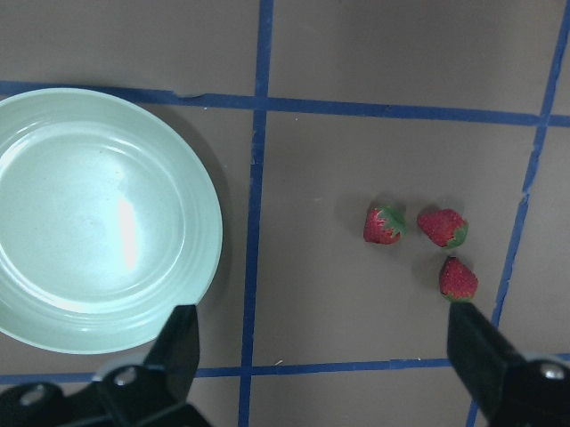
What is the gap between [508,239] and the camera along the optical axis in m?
0.377

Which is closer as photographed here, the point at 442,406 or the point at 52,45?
the point at 52,45

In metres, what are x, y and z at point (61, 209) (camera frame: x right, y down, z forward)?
(-0.169, -0.002, 0.305)

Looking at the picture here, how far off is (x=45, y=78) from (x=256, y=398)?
0.315 m

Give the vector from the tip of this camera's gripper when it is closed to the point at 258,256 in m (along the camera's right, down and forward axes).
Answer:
(-0.039, -0.002, 0.186)

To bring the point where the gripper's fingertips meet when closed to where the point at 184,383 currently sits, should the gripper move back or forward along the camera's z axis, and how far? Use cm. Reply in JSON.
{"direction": "back", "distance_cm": 3.2}

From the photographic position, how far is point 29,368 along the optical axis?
34.5cm

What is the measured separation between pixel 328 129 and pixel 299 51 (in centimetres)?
6.1

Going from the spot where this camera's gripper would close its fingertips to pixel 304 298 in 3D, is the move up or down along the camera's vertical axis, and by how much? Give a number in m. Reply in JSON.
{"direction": "down", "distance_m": 0.037}

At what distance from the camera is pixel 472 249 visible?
374 millimetres

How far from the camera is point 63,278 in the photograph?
1.050 ft

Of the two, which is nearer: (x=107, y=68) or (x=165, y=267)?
(x=107, y=68)

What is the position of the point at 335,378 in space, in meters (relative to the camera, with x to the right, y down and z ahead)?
(0.041, 0.157, 0.393)

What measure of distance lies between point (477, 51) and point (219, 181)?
0.224 m

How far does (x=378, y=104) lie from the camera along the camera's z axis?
1.058 ft

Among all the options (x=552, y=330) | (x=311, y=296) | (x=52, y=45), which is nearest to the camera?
(x=52, y=45)

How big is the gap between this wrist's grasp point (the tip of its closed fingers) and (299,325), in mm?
220

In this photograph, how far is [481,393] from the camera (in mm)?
118

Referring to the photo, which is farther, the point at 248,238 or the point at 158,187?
the point at 248,238

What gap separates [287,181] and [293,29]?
112mm

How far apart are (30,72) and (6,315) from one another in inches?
6.96

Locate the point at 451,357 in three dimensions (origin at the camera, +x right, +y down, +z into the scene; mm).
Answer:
(54, 49, 142)

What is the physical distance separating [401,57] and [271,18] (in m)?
0.102

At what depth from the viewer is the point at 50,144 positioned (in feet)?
0.952

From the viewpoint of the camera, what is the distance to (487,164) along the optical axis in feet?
1.154

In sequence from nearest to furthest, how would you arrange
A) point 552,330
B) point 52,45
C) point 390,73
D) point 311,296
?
point 52,45, point 390,73, point 311,296, point 552,330

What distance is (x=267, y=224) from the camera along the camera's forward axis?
33.8cm
